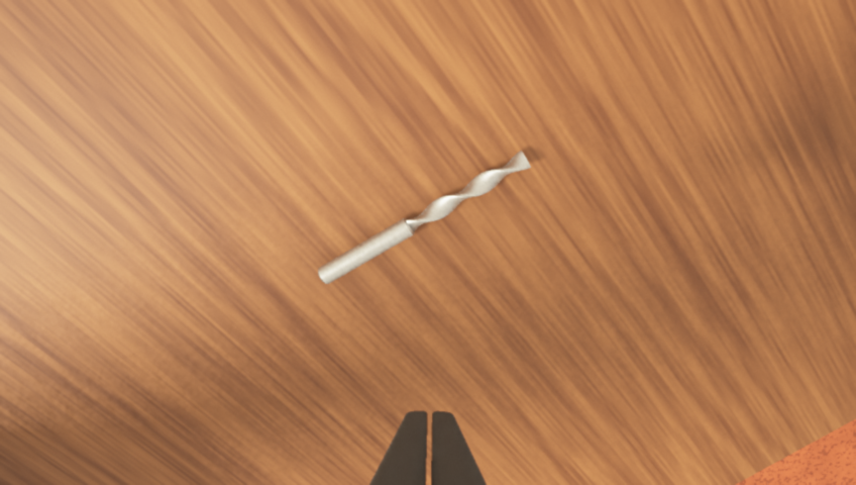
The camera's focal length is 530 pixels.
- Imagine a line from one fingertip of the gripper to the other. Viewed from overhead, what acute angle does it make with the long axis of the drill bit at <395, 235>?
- ~31°.
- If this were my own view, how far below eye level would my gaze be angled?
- ~67°.
